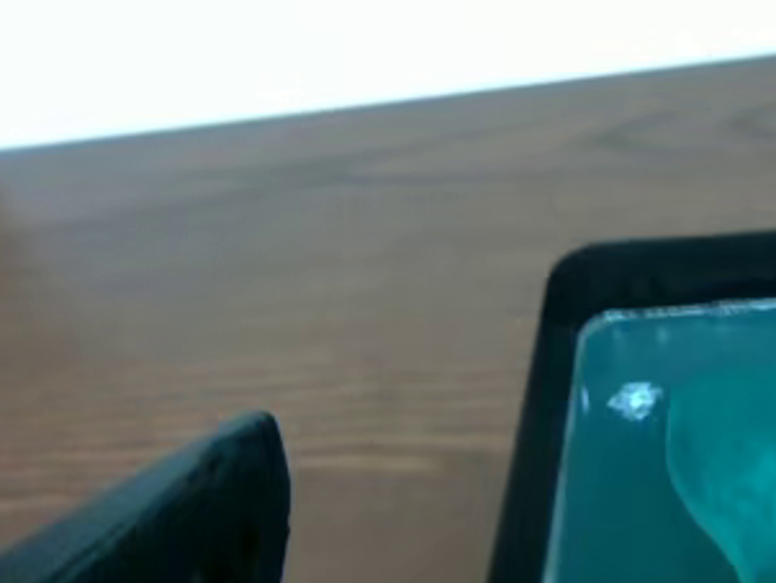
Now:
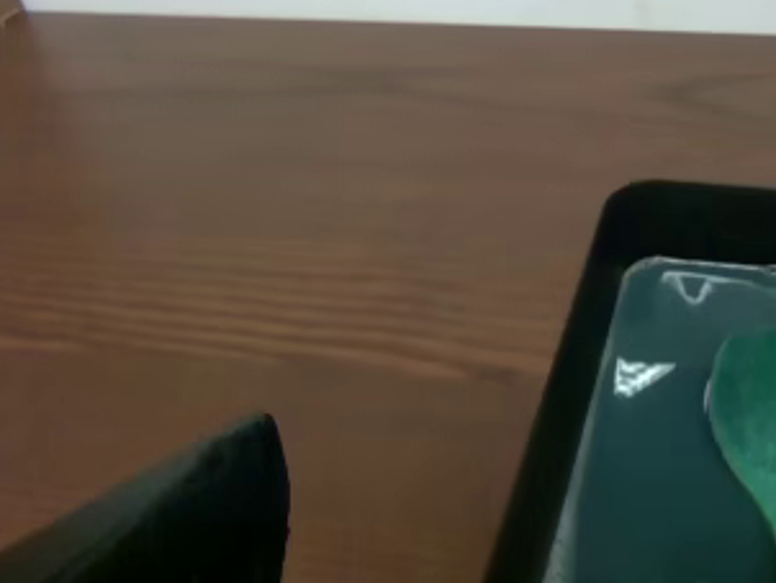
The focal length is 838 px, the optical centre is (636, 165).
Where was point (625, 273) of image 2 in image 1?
[579, 334]
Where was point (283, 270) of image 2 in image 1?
[253, 386]
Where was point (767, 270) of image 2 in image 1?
[713, 310]
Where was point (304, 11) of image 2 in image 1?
[242, 110]
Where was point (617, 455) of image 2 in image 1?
[589, 522]
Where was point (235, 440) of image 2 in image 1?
on the gripper
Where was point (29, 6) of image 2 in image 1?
out of view
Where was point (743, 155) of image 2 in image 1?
[682, 192]
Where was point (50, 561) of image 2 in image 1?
on the gripper
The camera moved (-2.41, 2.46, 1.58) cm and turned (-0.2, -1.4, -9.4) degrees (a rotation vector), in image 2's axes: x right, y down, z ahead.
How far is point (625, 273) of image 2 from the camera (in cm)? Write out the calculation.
Same point in image 1: (579, 334)
Lens distortion: small
Corrected for the turn = (579, 334) rotated by (0.2, 1.4, 9.4) degrees = (573, 321)
Parallax in x = 573 - 625 = -52 px
Pixels from centre = 573 - 636 = -63 px
Depth = (focal length * move right - pixels from centre * move ahead) / parallax = (838 * (-2.41) - (-63) * 1.58) / (-52) = (-2019.58 - (-99.54)) / (-52) = -1920.04 / (-52) = 36.9 cm
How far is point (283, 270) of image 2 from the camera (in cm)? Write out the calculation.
Same point in image 1: (253, 386)
Lens distortion: small
Corrected for the turn = (253, 386) rotated by (0.2, 1.4, 9.4) degrees = (248, 317)
Parallax in y = 317 - 270 = 47 px
Pixels from centre = 317 - 165 = 152 px
Depth = (focal length * move down - pixels from centre * move ahead) / parallax = (838 * 2.46 - 152 * 1.58) / 47 = (2061.48 - 240.16) / 47 = 1821.32 / 47 = 38.8 cm
